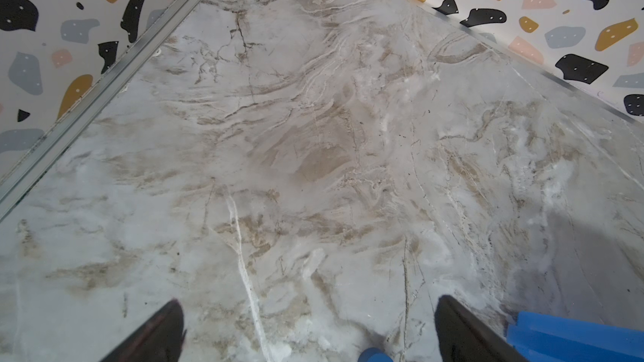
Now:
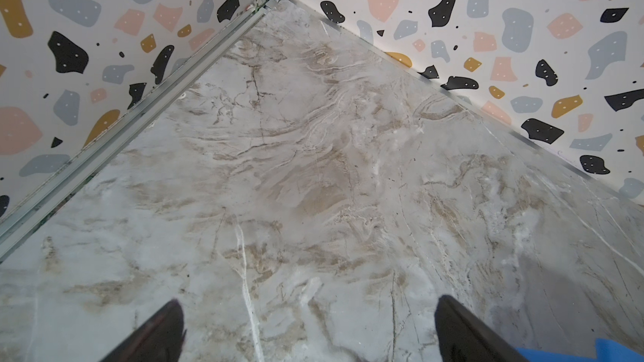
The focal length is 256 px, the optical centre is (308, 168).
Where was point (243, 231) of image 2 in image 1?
[236, 203]
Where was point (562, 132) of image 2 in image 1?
[606, 68]
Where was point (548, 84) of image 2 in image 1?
[596, 7]
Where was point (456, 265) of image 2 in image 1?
[476, 228]
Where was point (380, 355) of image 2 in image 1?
[391, 327]
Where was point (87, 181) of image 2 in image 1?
[58, 157]
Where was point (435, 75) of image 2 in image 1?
[453, 9]
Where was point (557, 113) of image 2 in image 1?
[602, 44]
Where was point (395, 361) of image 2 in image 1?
[408, 332]
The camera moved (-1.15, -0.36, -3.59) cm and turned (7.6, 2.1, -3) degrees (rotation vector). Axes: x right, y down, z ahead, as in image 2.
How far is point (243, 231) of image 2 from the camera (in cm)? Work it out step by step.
Match in image 1: (236, 203)
Lens distortion: small
Without the rotation = (236, 203) rotated by (-7.6, -2.1, 3) degrees = (221, 235)
Parallax in x = 221 - 243 = -22 px
Pixels from centre = 221 - 308 = -87 px
Depth = (focal length * move right - pixels from centre * move ahead) / parallax = (256 * (-1.15) - (-87) * (-3.59)) / (-22) = (-294.4 - 312.33) / (-22) = -606.73 / (-22) = 27.6 cm
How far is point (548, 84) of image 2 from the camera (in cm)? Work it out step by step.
Match in image 1: (596, 7)
Lens distortion: small, but non-square pixels can throw off triangulation
Depth ≈ 37.3 cm
